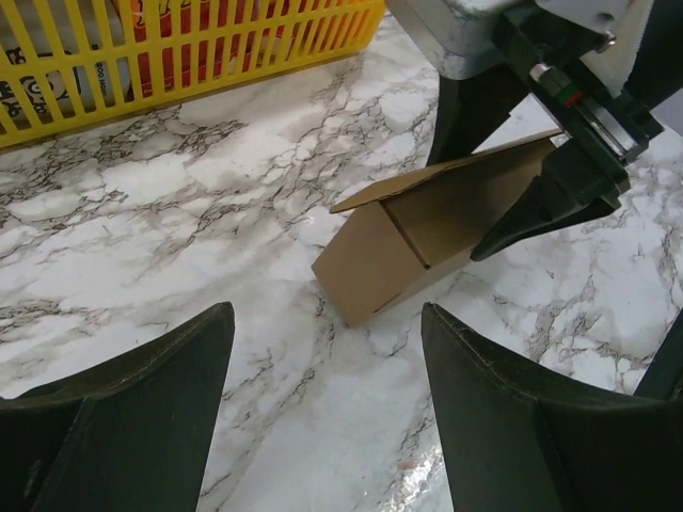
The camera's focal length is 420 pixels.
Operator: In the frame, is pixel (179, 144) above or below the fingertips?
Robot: above
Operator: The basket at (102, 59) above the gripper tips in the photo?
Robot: yep
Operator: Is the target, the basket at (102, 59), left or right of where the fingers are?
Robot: left
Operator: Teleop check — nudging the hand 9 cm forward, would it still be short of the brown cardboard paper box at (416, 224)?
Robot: nope
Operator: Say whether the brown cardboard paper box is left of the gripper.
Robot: nope
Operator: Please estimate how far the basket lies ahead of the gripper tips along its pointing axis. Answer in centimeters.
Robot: 19.3
